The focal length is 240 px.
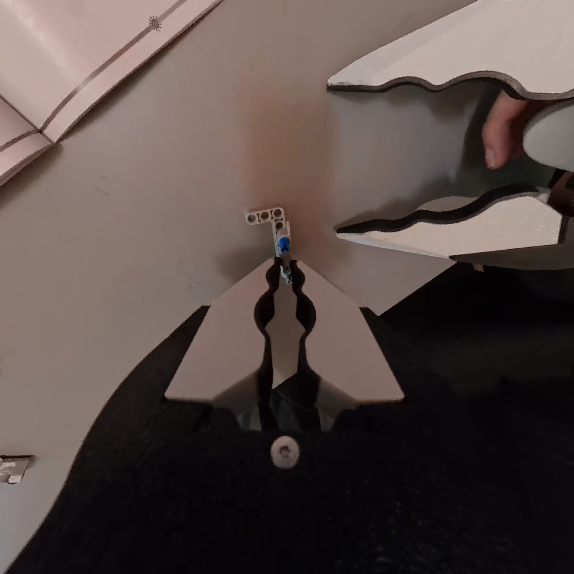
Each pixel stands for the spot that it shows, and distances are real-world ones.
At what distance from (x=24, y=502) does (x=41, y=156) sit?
0.359m

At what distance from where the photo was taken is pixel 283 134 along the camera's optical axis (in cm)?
12.9

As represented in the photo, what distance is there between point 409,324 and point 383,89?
253mm

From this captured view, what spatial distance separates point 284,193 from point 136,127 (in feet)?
0.257

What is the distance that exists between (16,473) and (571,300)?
52.6 centimetres

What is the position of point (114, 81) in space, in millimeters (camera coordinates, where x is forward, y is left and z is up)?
(93, 67, 79)

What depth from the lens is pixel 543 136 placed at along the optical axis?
10.7 cm

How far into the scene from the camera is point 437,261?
0.224 meters

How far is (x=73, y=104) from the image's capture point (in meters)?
0.093

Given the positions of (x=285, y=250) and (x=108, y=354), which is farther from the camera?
(x=108, y=354)

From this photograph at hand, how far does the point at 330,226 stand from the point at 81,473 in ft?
0.532

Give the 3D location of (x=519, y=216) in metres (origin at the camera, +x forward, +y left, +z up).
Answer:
(0.108, -0.104, 0.032)

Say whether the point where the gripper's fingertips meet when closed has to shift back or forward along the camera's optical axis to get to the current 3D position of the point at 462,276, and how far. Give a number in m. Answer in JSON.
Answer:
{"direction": "forward", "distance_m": 0.138}

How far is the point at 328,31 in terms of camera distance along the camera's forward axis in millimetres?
110

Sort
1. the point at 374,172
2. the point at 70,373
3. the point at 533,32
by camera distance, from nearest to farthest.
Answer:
the point at 533,32
the point at 374,172
the point at 70,373

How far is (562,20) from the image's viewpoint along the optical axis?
7.6cm

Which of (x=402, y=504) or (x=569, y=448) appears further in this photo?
(x=569, y=448)

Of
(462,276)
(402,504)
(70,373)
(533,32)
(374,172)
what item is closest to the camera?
(402,504)

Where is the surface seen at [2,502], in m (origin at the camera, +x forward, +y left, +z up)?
(0.241, 0.285, -0.216)

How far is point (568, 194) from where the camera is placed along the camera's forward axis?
4.22 inches

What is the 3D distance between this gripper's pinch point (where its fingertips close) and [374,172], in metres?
0.082

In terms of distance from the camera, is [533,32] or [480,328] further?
[480,328]

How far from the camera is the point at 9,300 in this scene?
136 millimetres

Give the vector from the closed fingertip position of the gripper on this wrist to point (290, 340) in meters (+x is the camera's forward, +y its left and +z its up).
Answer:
(0.075, -0.003, -0.065)

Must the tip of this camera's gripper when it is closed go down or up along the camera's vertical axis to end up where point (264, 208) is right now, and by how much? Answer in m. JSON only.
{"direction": "up", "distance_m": 0.034}

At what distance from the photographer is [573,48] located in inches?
3.08

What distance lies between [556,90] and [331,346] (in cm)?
11.9
